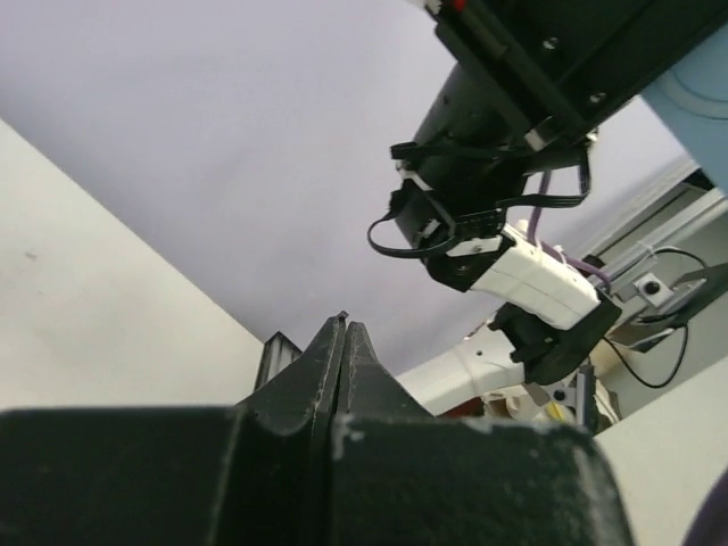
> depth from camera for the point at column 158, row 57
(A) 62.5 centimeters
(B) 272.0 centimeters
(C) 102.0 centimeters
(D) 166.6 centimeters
(A)
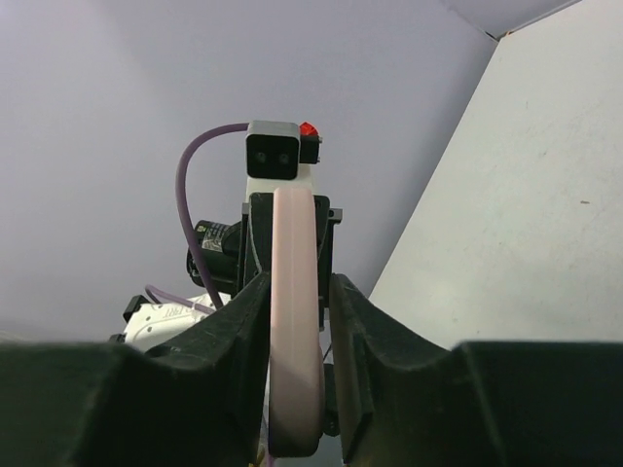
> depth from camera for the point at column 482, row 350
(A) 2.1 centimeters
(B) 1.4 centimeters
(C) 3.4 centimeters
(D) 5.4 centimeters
(C)
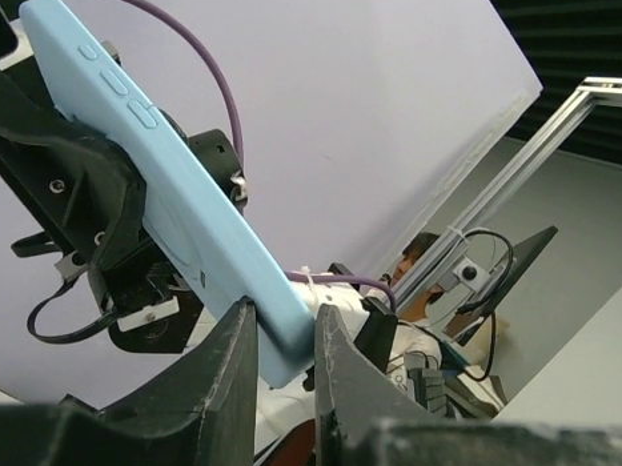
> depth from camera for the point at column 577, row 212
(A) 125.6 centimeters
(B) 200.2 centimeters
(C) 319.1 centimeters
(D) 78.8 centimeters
(C)
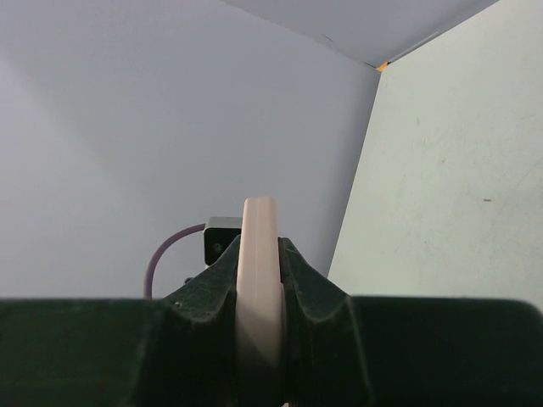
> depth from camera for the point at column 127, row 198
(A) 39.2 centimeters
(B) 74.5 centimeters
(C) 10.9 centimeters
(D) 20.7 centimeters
(B)
